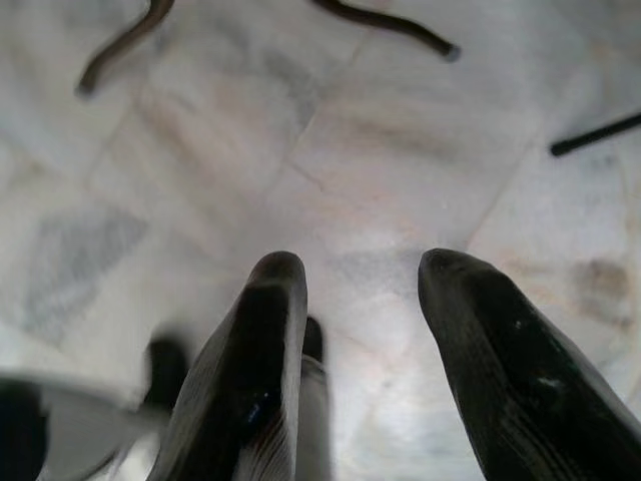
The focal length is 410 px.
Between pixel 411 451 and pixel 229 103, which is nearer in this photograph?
pixel 411 451

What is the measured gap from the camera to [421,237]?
0.655 m

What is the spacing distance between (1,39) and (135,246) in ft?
1.775

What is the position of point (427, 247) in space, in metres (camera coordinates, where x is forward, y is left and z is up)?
(0.653, -0.170, -0.015)

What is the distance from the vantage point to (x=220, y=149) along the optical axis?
68.2 centimetres

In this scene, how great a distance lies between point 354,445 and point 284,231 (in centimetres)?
35.0

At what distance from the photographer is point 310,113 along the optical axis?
683mm

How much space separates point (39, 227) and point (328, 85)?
54.3 cm

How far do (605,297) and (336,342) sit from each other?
435mm

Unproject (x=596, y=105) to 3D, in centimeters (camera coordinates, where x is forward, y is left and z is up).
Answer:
(72.2, -49.1, 23.7)

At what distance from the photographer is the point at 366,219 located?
661 mm

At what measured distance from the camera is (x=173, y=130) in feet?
2.262

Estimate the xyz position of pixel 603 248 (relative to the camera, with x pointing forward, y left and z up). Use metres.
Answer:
(0.652, -0.455, -0.016)

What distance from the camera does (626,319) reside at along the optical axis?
64.1cm

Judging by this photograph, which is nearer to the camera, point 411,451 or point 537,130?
point 411,451

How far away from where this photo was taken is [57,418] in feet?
1.038

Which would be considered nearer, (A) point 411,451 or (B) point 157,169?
(A) point 411,451

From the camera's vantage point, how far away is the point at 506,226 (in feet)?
2.152

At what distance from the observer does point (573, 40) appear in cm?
80.6

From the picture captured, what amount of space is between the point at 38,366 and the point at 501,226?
0.781 metres

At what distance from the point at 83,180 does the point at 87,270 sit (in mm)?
153
